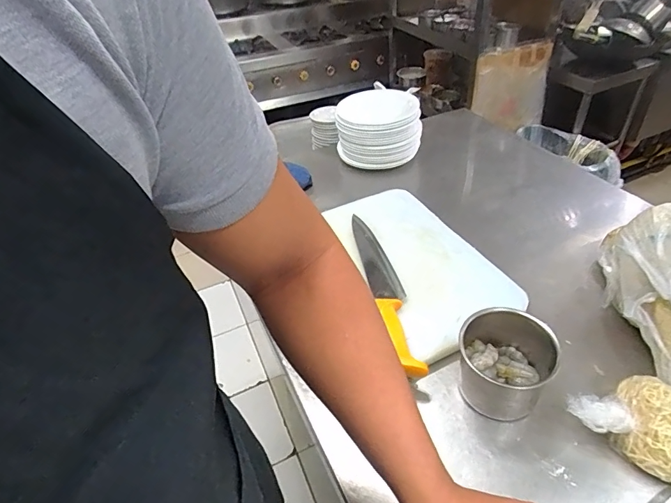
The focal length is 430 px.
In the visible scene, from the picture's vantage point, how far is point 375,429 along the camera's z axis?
0.354 metres

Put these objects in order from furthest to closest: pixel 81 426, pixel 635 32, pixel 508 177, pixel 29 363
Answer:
pixel 635 32, pixel 508 177, pixel 81 426, pixel 29 363

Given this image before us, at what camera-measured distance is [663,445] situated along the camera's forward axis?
44.0cm

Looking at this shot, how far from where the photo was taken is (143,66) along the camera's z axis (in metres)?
0.189

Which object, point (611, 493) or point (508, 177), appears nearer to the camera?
point (611, 493)

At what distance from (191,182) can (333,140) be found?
934 millimetres

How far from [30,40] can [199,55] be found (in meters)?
0.078

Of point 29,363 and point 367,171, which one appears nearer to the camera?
point 29,363

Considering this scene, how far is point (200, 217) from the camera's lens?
0.890 feet

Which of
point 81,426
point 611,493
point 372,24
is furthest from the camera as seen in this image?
point 372,24

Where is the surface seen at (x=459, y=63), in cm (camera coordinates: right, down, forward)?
(57.8, -87.2, 195.4)

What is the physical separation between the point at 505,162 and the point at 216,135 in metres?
0.952

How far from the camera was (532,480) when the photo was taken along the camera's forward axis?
474mm

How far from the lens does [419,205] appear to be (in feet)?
2.804

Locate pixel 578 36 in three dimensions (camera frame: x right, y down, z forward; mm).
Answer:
(977, -861, 1657)

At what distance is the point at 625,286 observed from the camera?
0.580 m

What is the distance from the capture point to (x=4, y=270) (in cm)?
14.3

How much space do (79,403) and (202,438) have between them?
0.094 meters

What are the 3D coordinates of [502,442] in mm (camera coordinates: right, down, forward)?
(204, 233, 509)

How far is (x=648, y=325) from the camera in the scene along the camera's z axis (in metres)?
0.535

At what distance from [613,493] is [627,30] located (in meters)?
1.753

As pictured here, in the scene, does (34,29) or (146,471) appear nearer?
(34,29)

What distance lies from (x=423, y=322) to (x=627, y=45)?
5.513 ft
